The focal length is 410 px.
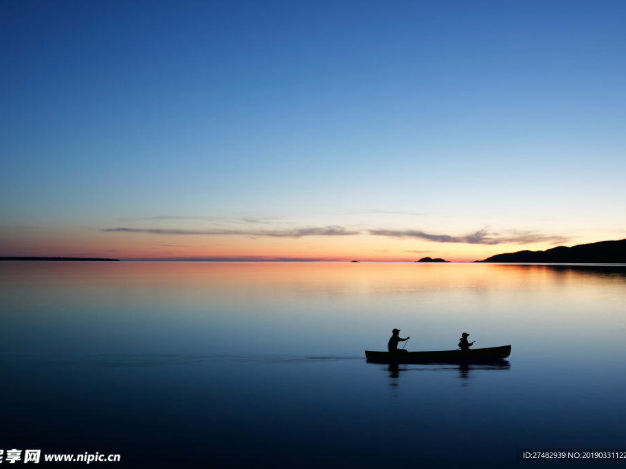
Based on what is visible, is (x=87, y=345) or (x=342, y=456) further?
(x=87, y=345)

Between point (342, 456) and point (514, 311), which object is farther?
point (514, 311)

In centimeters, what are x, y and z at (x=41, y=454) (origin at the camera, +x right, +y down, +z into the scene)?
(-854, 695, 1325)

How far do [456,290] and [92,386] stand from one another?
69233 mm

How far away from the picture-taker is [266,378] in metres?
21.9

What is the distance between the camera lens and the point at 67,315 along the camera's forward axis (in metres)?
44.5

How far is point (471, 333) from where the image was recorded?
36.2 meters

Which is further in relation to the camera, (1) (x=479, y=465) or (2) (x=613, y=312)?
(2) (x=613, y=312)

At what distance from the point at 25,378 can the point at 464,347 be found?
24071 millimetres

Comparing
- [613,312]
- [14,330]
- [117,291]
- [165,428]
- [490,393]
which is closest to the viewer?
[165,428]

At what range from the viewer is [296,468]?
1209cm

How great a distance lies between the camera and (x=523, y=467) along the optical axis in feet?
40.1

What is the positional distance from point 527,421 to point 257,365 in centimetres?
1486

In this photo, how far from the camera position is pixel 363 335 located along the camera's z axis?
34390 millimetres

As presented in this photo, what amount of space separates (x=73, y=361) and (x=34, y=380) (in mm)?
4065

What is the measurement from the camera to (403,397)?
60.2ft

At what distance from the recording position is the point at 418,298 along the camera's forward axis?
6369cm

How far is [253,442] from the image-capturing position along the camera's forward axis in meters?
13.8

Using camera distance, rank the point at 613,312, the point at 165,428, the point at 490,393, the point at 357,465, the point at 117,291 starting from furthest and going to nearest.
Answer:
the point at 117,291 → the point at 613,312 → the point at 490,393 → the point at 165,428 → the point at 357,465

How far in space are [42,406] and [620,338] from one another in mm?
39077

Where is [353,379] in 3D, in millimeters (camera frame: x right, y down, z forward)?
(2140, 7600, 21381)

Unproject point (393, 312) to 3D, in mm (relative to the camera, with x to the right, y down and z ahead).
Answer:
(9454, 9226, 47747)

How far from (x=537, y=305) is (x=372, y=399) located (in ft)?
146
